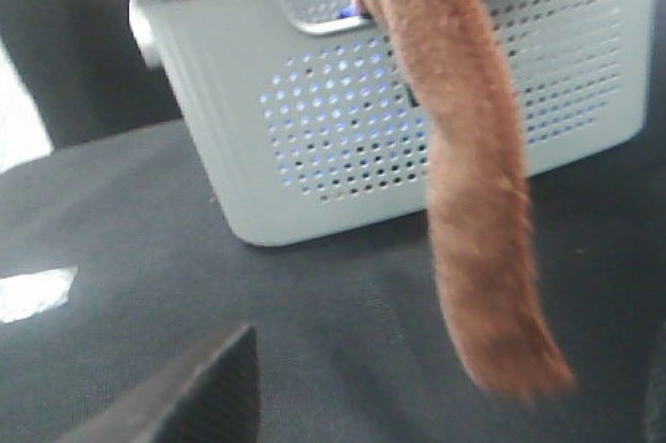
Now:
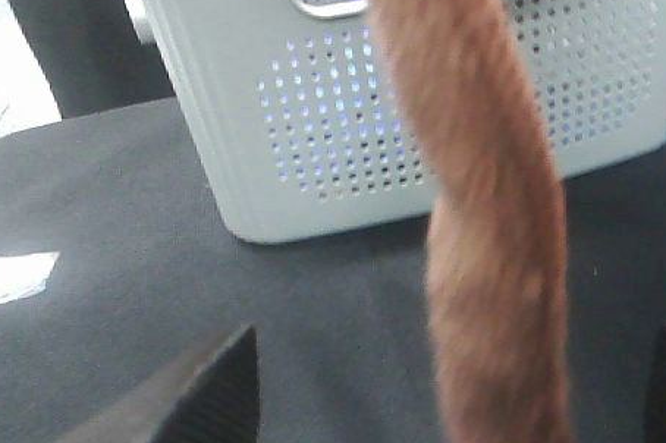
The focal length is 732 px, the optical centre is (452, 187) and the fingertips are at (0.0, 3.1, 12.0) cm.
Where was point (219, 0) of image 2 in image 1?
[222, 23]
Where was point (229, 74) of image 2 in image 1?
[233, 90]
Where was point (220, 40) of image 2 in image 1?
[224, 58]
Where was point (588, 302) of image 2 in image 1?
[575, 279]
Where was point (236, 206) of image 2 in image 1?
[244, 212]
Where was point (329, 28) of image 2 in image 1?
[324, 44]
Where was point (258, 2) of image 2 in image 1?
[258, 23]
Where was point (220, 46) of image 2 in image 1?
[224, 64]
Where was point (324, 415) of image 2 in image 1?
[342, 390]
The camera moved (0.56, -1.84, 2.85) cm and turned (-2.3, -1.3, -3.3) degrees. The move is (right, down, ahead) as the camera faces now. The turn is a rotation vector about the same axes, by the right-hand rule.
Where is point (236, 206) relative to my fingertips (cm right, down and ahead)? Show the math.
Same point in image 1: (244, 212)
Lens distortion: small
With the camera's turn undone = (244, 212) rotated by (2.3, 1.3, 3.3) degrees = (262, 171)
Disparity in y = 171 − 206 = -35 px
Pixels from centre = 171 − 187 = -16 px
Depth = (focal length × move down − pixels from centre × move ahead) / disparity = (732 × (-1.84) − (-16) × 2.85) / (-35) = (-1346.88 − (-45.6)) / (-35) = -1301.28 / (-35) = 37.2 cm
Right of the camera = (x − centre x) × depth / focal length = (236 − 452) × 37.2 / 732 = -11.0 cm
Down from the camera = (y − centre y) × depth / focal length = (206 − 187) × 37.2 / 732 = 1.0 cm
Offset = (right, down, depth) − fingertips = (-11.0, 1.0, 37.2) − (0.0, 3.1, 12.0) = (-11.0, -2.1, 25.2) cm
Is that point where the fingertips would close? no
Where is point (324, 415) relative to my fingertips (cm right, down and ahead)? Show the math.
Same point in image 1: (342, 390)
Lens distortion: small
With the camera's turn undone = (342, 390) rotated by (2.3, 1.3, 3.3) degrees = (349, 352)
Disparity in y = 352 − 415 = -63 px
Pixels from centre = 352 − 187 = 165 px
Depth = (focal length × move down − pixels from centre × move ahead) / disparity = (732 × (-1.84) − 165 × 2.85) / (-63) = (-1346.88 − 470.25) / (-63) = -1817.13 / (-63) = 28.8 cm
Right of the camera = (x − centre x) × depth / focal length = (324 − 452) × 28.8 / 732 = -5.0 cm
Down from the camera = (y − centre y) × depth / focal length = (415 − 187) × 28.8 / 732 = 9.0 cm
Offset = (right, down, depth) − fingertips = (-5.0, 9.0, 28.8) − (0.0, 3.1, 12.0) = (-5.0, 5.9, 16.8) cm
Is that point where the fingertips would close? no
